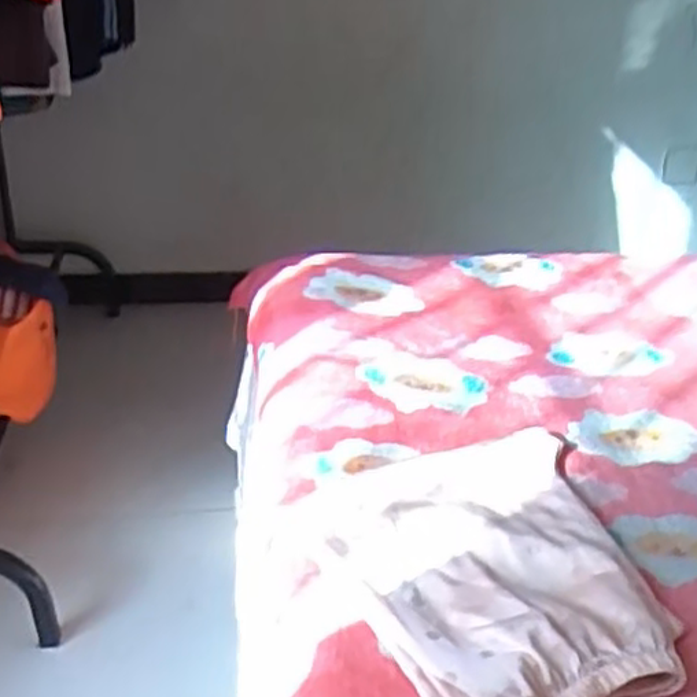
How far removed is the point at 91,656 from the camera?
131.5 cm

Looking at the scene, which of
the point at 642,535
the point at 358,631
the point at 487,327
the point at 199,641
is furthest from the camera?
the point at 199,641

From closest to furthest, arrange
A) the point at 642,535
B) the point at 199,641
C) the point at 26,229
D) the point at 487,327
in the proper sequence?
the point at 642,535, the point at 487,327, the point at 199,641, the point at 26,229

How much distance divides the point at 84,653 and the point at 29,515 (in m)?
0.254

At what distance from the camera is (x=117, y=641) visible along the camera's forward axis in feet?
4.321

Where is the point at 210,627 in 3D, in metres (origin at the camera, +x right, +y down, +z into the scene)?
(-0.201, 0.408, 1.332)

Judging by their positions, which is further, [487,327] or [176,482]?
[176,482]

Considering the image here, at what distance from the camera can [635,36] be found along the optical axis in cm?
214.8

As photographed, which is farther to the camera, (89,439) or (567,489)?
(89,439)

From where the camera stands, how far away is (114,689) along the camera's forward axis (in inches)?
52.13

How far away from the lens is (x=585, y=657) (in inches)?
27.70

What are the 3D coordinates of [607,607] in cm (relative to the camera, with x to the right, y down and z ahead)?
(21.8, 21.8, 75.9)

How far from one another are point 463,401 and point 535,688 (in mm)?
429

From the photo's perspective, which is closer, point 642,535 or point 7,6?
point 642,535

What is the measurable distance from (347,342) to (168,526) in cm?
49.9

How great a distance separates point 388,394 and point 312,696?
420 mm

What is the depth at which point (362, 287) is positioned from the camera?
4.061 feet

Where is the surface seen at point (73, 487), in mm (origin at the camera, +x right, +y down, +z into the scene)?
(-468, 237, 1569)

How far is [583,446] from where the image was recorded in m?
1.000

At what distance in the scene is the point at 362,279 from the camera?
49.35 inches

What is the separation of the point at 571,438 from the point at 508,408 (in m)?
0.081

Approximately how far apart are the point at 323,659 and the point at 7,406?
2.850 ft

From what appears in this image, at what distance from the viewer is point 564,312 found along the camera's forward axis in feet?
4.096
